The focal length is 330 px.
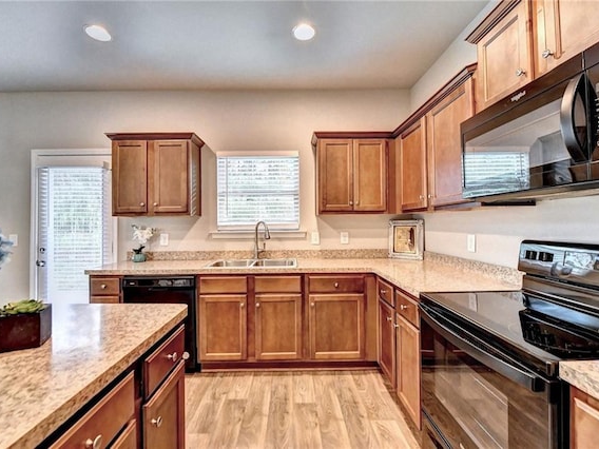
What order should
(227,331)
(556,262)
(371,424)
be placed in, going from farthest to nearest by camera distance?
(227,331), (371,424), (556,262)

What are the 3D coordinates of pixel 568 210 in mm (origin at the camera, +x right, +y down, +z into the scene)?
(1291, -69, 1649)

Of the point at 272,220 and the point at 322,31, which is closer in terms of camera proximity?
the point at 322,31

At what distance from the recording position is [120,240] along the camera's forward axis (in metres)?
3.49

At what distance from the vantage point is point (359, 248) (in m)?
3.59

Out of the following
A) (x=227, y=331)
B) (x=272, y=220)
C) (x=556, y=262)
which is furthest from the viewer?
(x=272, y=220)

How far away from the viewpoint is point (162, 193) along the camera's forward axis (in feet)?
10.3

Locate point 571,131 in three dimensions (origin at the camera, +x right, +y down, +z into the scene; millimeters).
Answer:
(842, -290, 1066)

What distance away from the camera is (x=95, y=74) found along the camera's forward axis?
3.14m

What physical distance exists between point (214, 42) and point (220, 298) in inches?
82.5

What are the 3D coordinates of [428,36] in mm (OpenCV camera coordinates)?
(998, -1460, 2626)

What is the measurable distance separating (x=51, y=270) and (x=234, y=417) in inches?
103

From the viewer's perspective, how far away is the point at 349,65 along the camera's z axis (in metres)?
3.06

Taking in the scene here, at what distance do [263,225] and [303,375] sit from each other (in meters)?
1.51

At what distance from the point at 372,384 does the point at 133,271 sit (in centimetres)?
219

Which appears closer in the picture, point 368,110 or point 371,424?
point 371,424

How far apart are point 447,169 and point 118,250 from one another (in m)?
3.21

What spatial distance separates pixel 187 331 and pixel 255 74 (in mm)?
2441

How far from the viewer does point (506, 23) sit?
157cm

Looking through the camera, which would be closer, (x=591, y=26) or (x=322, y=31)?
(x=591, y=26)

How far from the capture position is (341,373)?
9.44 feet

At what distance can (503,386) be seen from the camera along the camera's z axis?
1.15 m

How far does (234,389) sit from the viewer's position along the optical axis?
262 centimetres
